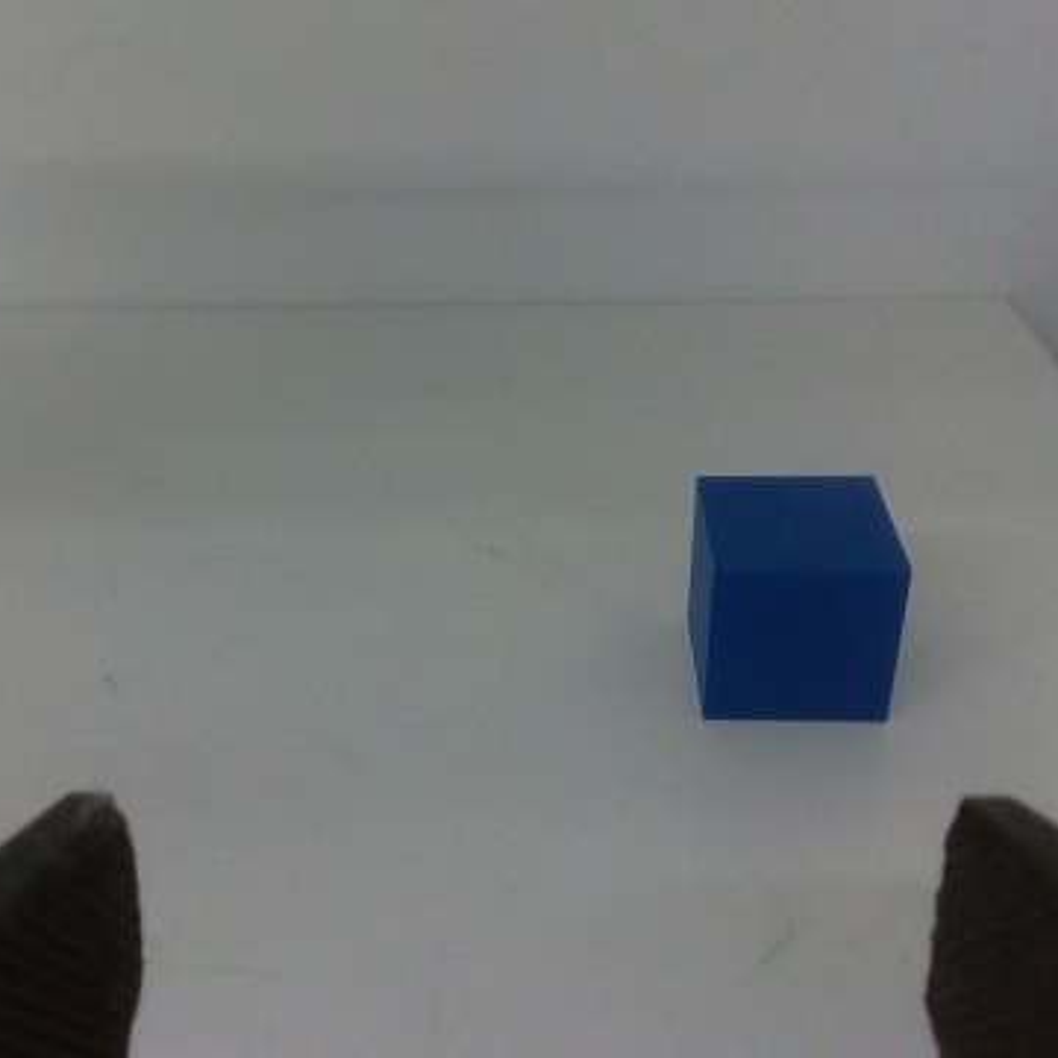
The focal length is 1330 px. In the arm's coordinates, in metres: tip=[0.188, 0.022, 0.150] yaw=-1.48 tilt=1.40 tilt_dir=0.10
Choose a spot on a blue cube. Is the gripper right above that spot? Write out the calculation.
Blue cube: at (800, 559)
Where the gripper would land: below the image
Offset right in the image ~ 0.078 m
Offset up in the image ~ 0.214 m
Image right, in the arm's axes = (cos(yaw), sin(yaw)) = (cos(-1.48), sin(-1.48)) = (0.091, -0.996)
Image up, in the arm's axes = (-sin(yaw), cos(yaw)) = (0.996, 0.091)
Move = offset right * image right + offset up * image up = 0.078 * (0.091, -0.996) + 0.214 * (0.996, 0.091) = (0.220, -0.058) m
New position = tip + move = (0.188, 0.022) + (0.220, -0.058) = (0.408, -0.036) m
Distance to move = sqrt(0.220**2 + (-0.058)**2) = 0.228 m
Lined up (within 0.02 m)? 0.228 >= 0.02, so no
